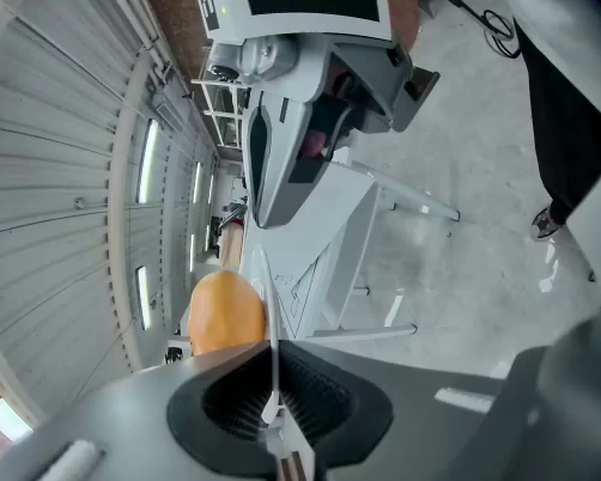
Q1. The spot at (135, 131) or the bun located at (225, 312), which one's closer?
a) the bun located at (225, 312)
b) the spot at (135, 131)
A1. a

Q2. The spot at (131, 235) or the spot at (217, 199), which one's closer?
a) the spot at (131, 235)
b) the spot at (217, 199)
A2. a

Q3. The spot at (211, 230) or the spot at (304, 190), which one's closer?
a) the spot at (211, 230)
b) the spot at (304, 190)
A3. b

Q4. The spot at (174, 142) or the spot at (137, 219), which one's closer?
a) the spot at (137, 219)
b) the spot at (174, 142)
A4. a

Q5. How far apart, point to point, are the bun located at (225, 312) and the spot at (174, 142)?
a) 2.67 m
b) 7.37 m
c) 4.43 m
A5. c

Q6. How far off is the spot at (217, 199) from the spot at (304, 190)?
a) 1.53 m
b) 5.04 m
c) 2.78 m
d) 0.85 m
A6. b

